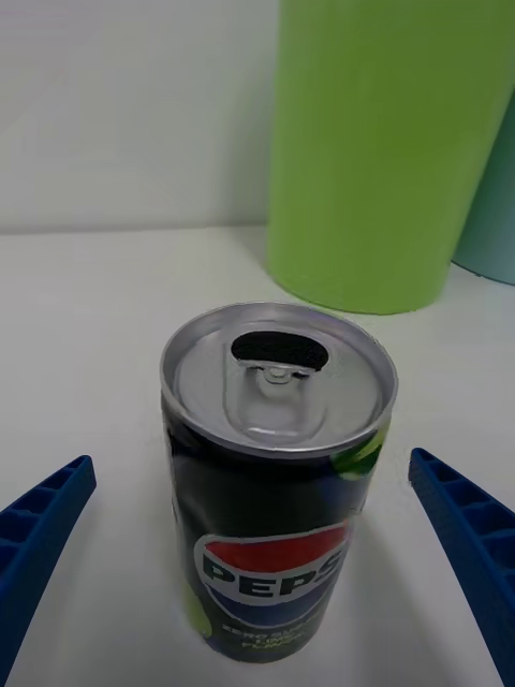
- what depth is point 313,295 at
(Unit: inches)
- approximately 12.3 inches
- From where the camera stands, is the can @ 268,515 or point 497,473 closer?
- the can @ 268,515
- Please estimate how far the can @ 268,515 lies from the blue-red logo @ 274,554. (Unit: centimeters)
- approximately 1.5 centimeters
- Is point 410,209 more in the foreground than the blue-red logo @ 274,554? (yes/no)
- no
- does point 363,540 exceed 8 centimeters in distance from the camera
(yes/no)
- yes
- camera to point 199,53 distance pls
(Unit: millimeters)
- approximately 353 millimeters
